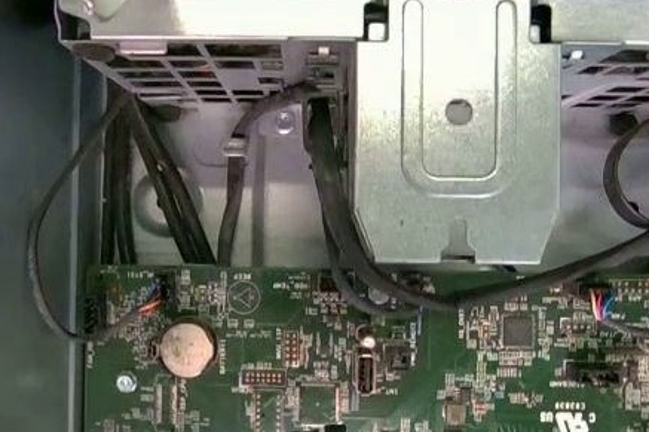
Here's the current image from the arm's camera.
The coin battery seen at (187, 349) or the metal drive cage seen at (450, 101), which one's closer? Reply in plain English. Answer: Of the metal drive cage seen at (450, 101) and the coin battery seen at (187, 349), the shallower in depth is the metal drive cage.
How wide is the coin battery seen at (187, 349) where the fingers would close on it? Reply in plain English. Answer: For the coin battery seen at (187, 349), the width is 2.1 cm.
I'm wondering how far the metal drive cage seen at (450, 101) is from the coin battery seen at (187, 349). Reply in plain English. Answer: Taking depth into account, the coin battery seen at (187, 349) and the metal drive cage seen at (450, 101) are 13.2 cm apart.
